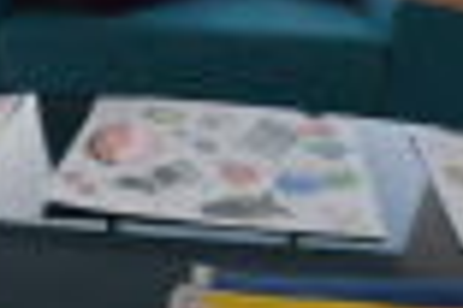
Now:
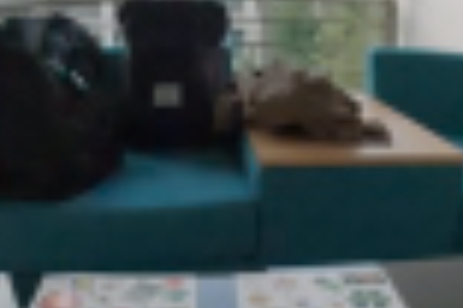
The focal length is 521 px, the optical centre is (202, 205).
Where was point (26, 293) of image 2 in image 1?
[65, 127]
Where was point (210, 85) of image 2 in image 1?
out of view
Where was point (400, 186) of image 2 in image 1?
out of view
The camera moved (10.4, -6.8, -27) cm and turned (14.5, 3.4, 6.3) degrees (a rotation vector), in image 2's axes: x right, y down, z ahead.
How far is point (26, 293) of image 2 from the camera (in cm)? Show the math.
Same point in image 1: (65, 127)
Lens distortion: too large to triangulate
Depth by eye ≈ 65.8 cm
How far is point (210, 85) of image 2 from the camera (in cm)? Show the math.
Same point in image 1: out of view, so can't triangulate
Depth by eye ≈ 136.8 cm
